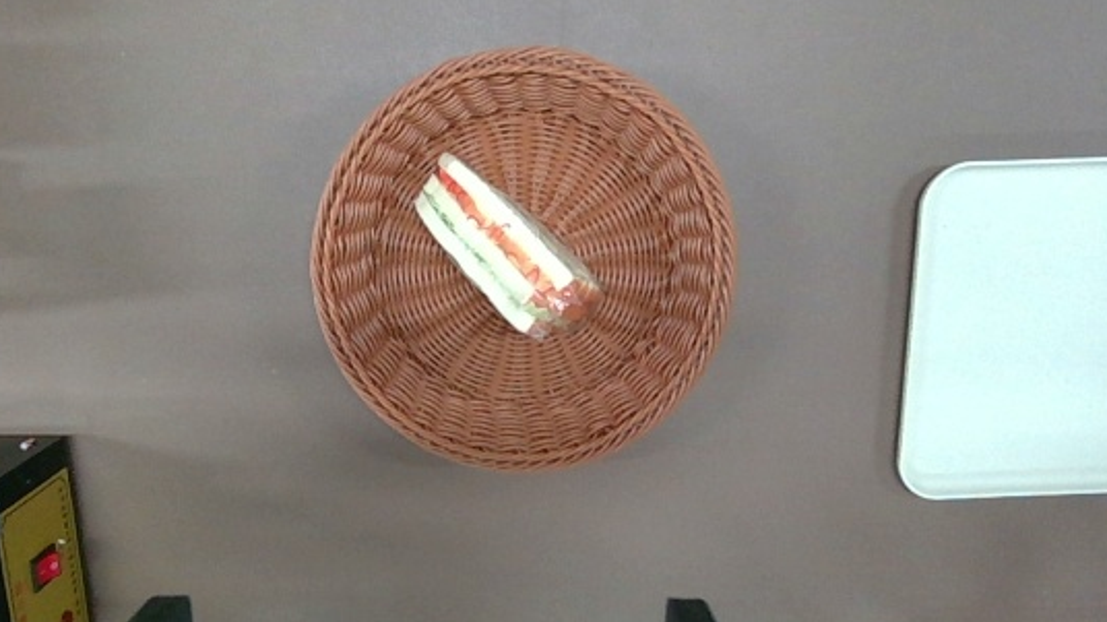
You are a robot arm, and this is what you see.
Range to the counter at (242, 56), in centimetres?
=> 57.4 cm
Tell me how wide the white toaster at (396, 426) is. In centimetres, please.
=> not in frame
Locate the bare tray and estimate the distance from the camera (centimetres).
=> (1037, 335), 61.9 cm
